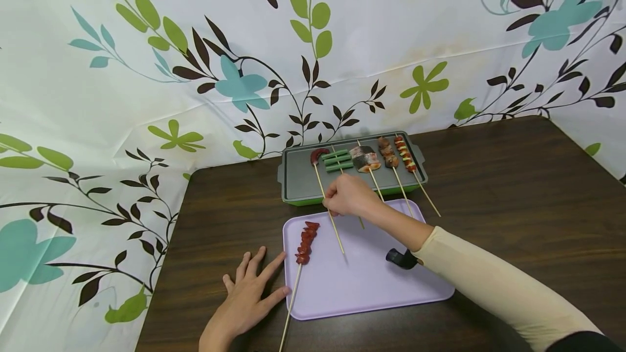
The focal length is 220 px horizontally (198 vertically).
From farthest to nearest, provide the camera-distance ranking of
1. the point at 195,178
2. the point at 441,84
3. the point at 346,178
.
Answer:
the point at 195,178 > the point at 441,84 > the point at 346,178

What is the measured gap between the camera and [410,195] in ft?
1.667

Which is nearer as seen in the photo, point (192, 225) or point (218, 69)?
point (218, 69)

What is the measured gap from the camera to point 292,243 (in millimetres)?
484

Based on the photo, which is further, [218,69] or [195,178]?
[195,178]

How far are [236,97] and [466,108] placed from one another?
1.790 feet

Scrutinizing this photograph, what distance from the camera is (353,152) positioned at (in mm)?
522

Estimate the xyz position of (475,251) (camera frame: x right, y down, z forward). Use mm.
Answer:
(199, 105, 280)

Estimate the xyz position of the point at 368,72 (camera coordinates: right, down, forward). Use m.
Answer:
(0.102, -0.220, 0.430)

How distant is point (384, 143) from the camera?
0.523 m

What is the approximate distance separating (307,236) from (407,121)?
16.02 inches

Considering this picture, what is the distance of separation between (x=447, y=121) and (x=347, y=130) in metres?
0.268

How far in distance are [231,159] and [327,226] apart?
350 millimetres

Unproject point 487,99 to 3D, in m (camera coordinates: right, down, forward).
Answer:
(0.409, -0.203, 0.533)

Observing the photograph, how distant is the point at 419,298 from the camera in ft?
1.263

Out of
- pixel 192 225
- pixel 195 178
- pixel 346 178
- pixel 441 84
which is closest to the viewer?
pixel 346 178

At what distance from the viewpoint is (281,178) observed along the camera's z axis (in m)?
0.523

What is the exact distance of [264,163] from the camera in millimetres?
674

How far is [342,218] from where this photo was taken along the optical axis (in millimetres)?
516

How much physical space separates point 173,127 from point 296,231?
37.6cm

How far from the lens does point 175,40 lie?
1.159ft

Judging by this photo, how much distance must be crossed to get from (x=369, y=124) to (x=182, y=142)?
0.461 meters

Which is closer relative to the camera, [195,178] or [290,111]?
[290,111]
